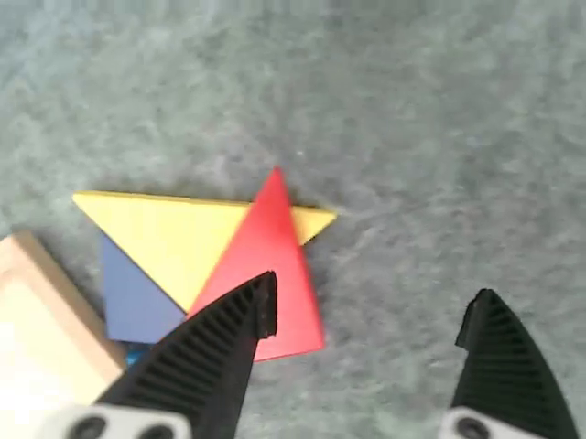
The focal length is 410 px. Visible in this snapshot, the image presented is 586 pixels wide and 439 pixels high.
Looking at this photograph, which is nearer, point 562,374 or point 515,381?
point 515,381

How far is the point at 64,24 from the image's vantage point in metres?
0.155

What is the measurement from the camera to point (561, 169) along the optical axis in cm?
14.6

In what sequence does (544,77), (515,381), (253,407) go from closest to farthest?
(515,381)
(544,77)
(253,407)

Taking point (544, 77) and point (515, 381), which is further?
point (544, 77)

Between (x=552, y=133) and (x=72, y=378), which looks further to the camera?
(x=72, y=378)

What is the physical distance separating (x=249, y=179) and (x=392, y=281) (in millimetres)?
69

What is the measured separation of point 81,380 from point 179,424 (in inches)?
5.67

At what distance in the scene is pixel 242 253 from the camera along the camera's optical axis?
0.160 m

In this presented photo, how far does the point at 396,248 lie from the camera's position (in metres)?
0.159

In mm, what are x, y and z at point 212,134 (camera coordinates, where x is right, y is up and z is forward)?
(-34, 33, 158)

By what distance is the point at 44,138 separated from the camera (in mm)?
165

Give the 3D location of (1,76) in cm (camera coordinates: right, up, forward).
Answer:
(-11.8, 5.7, 16.2)

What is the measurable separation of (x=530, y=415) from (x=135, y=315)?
0.148m

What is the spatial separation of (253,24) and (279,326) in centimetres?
11.4

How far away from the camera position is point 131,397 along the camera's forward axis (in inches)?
3.19

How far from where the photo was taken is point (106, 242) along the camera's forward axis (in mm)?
171

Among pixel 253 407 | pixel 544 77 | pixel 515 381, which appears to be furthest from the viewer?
pixel 253 407

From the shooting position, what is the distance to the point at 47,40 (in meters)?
0.157

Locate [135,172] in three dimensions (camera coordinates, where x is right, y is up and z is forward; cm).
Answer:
(-6.6, 1.9, 16.5)

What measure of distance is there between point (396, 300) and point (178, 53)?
126mm

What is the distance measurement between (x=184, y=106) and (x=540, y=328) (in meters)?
0.161

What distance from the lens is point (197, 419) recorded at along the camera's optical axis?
0.078 metres
